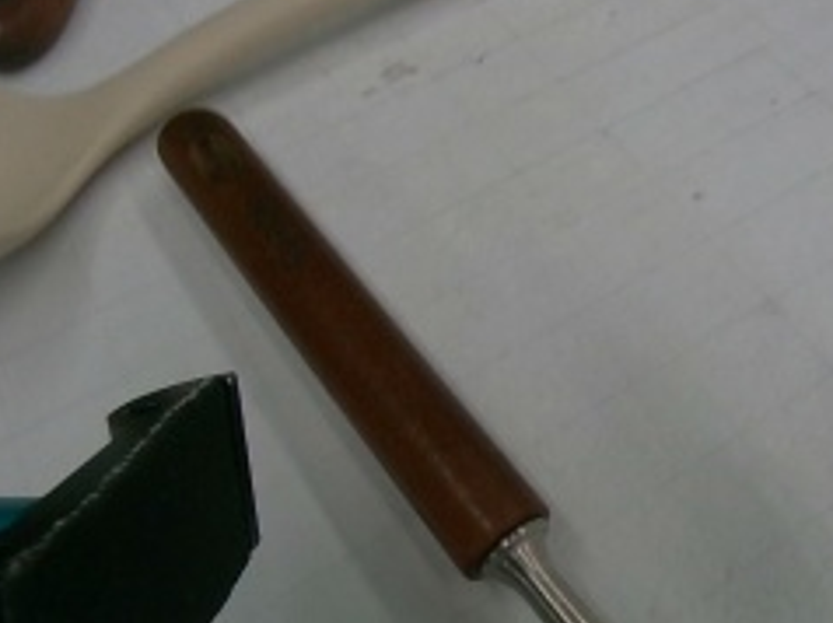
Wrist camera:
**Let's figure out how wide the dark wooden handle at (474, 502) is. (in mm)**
17

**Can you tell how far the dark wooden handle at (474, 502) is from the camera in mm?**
120

